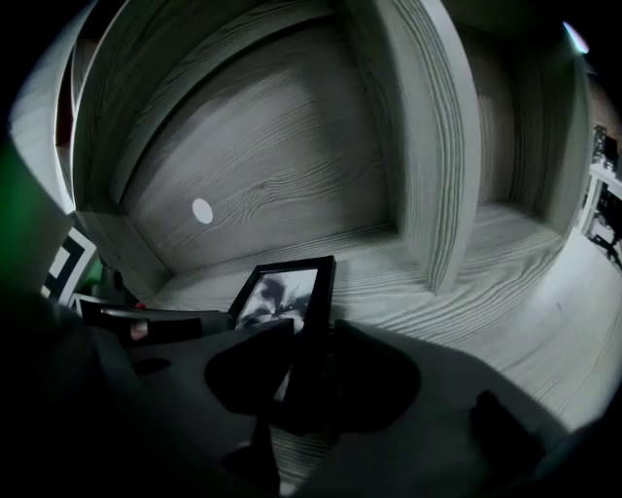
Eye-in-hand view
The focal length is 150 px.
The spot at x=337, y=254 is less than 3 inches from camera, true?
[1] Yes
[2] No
2
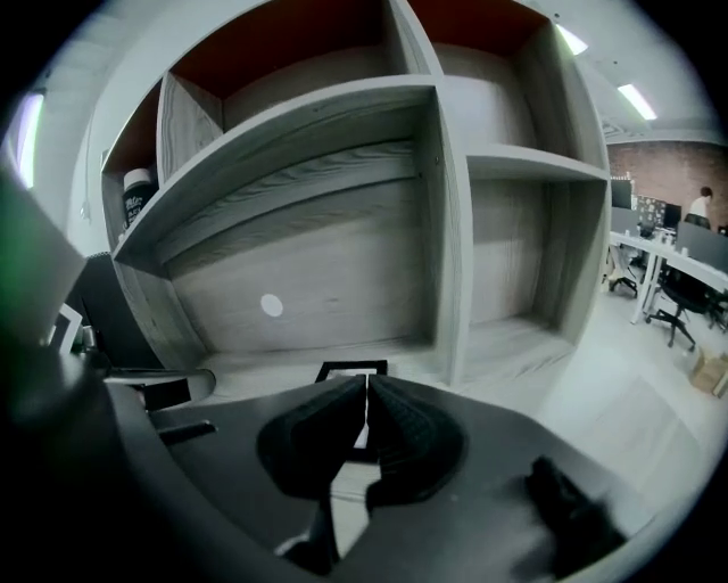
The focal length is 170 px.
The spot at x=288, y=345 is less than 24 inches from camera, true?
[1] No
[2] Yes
2
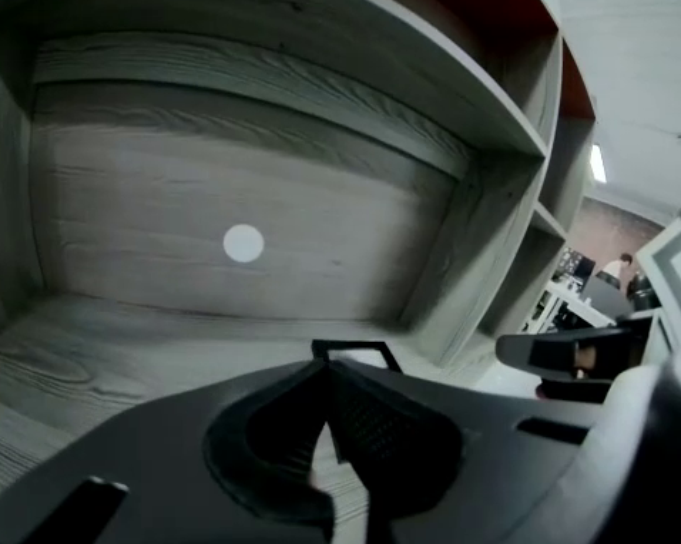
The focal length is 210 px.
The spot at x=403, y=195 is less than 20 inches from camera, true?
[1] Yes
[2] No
1
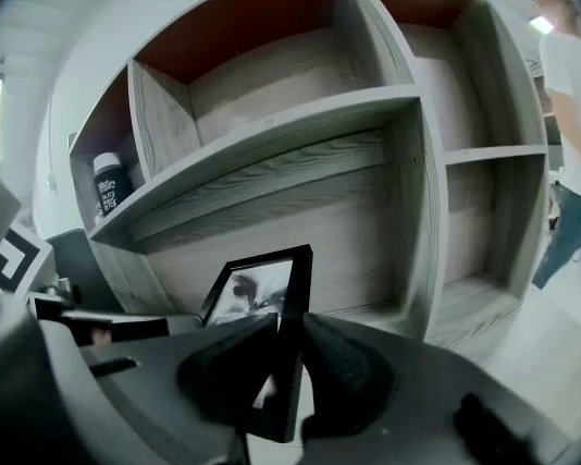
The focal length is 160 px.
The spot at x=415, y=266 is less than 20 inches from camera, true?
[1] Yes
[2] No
1
